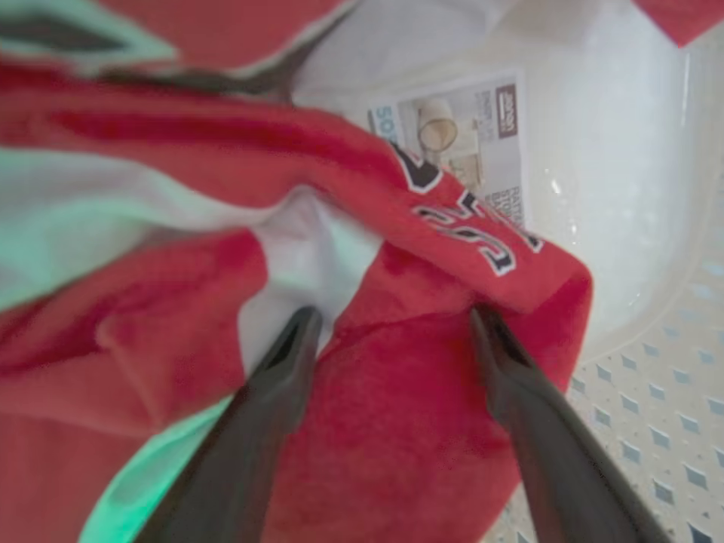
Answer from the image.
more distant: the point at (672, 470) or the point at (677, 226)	the point at (677, 226)
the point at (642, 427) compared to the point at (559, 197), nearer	the point at (642, 427)
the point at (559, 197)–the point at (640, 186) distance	3.3 cm
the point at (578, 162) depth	13.6 cm
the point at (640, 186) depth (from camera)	13.8 cm
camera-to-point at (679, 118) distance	12.6 cm
